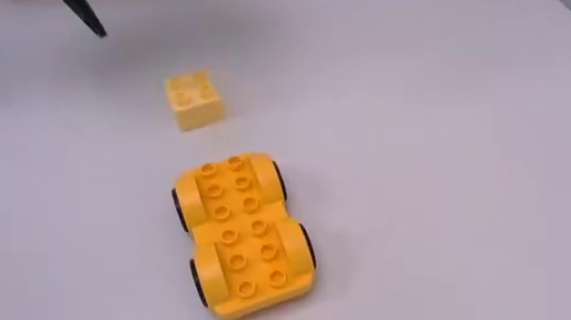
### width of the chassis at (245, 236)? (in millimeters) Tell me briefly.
Probably around 54 millimetres.

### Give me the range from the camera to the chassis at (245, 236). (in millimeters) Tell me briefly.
The camera is 233 millimetres from the chassis at (245, 236).

